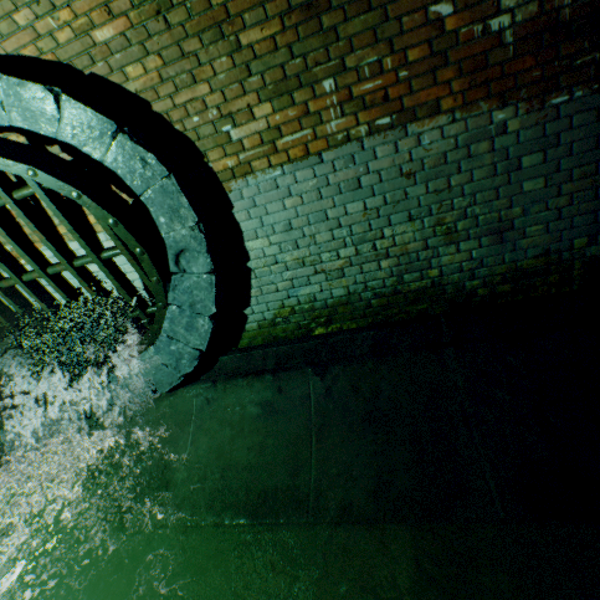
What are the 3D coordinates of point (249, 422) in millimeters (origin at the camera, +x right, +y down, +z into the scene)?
(-499, 1161, 3803)

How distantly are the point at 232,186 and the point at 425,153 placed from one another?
1496mm

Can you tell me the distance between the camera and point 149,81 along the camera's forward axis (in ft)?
9.00

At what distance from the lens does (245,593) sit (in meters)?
2.81

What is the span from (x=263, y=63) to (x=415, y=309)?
93.2 inches

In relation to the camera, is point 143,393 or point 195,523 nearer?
point 195,523

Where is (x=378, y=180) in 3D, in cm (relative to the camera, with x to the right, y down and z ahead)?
(59, -93, 310)

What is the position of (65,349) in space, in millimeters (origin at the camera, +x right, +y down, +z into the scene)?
(-2588, 543, 4166)

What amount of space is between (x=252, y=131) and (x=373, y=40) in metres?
1.00

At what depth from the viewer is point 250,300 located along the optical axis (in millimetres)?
3796

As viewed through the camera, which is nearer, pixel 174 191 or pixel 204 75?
pixel 204 75

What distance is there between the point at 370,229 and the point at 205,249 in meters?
1.37

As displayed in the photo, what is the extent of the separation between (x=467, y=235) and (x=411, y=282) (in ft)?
1.90

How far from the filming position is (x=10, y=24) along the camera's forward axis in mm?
2388

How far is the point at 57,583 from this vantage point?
3214mm

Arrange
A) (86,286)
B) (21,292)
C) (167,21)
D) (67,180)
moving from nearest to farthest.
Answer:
(167,21)
(67,180)
(86,286)
(21,292)

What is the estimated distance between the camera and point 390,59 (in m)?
2.64

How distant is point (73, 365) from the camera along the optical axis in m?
4.29

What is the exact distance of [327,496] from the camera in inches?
123

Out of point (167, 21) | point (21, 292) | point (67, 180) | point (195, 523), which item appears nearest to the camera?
point (167, 21)

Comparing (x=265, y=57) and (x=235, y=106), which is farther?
(x=235, y=106)

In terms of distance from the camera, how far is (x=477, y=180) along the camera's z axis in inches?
120

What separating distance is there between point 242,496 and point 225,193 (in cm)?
250
